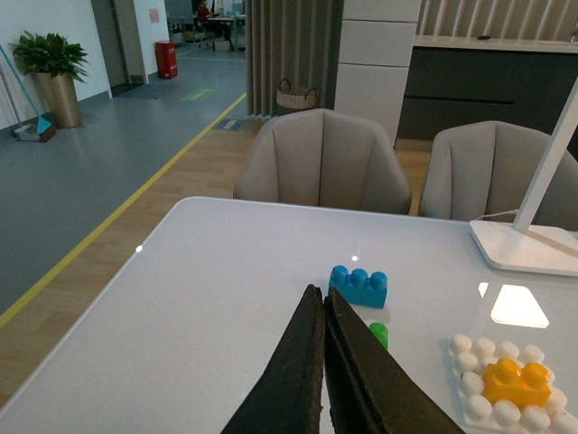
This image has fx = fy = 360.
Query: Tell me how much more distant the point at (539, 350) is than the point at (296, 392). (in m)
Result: 0.434 m
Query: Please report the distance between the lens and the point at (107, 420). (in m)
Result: 0.434 m
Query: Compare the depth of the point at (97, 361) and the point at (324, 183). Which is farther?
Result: The point at (324, 183)
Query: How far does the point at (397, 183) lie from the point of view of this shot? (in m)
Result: 0.930 m
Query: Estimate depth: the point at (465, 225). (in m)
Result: 0.836 m
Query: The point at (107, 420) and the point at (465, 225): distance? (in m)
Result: 0.787 m
